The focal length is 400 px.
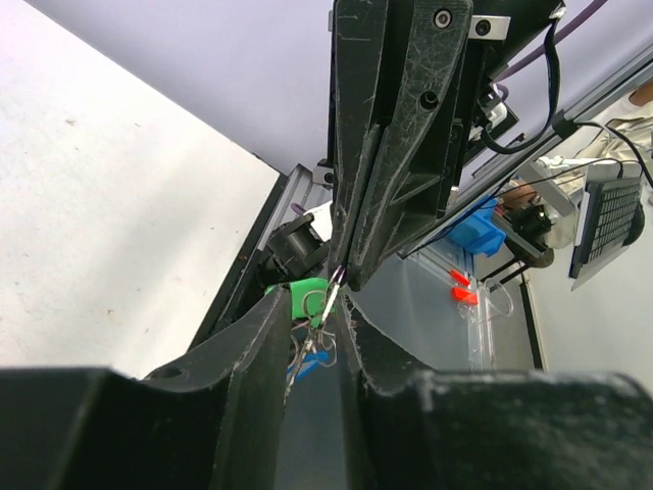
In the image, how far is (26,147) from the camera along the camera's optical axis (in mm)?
539

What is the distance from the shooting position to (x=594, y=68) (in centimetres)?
59.0

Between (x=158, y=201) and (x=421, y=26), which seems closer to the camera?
(x=421, y=26)

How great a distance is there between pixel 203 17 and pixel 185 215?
0.349m

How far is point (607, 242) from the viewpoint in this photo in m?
0.651

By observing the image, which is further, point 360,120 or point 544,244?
point 544,244

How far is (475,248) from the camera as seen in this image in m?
1.117

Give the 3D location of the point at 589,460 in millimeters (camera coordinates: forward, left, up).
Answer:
(30, -20, -16)

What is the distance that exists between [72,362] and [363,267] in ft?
1.414

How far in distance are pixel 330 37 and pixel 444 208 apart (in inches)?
22.33

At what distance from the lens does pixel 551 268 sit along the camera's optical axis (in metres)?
2.727

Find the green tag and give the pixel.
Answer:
(298, 301)

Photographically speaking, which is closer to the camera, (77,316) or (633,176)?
(77,316)

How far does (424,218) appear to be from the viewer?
201 mm

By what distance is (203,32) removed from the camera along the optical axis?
0.699 m

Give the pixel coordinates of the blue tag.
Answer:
(319,358)

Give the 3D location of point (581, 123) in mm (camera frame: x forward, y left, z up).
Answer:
(611, -396, 195)

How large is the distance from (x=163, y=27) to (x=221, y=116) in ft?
0.594

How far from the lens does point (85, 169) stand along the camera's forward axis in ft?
1.871
